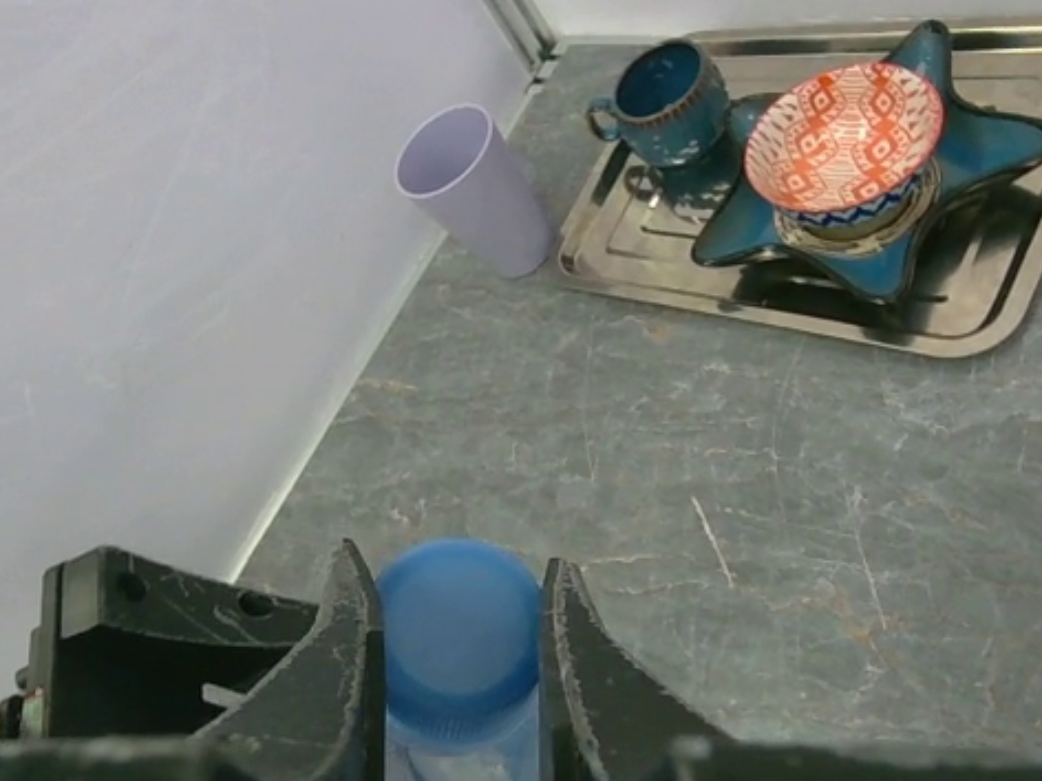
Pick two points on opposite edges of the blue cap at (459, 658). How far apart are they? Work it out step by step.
Real size ≈ 3.2 cm
Edges: (459, 539), (459, 742)
Size in pixels = 742 − 539 = 203 px
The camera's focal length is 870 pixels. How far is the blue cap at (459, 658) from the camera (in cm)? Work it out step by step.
Distance from the camera = focal length × real size / size in pixels = 870 × 3.2 / 203 = 13.7 cm
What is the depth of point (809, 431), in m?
0.539
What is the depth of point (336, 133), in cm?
77.0
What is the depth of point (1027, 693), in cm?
42.2
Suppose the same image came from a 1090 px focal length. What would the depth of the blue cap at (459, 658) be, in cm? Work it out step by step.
Distance from the camera = focal length × real size / size in pixels = 1090 × 3.2 / 203 = 17.2 cm
